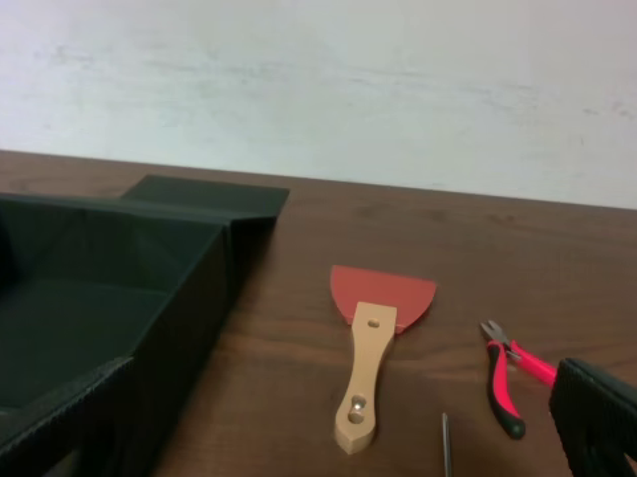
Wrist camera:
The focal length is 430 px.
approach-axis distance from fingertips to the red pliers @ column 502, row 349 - 20 cm
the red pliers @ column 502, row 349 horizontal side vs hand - right
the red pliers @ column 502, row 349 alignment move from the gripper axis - right by 12 cm / down by 15 cm
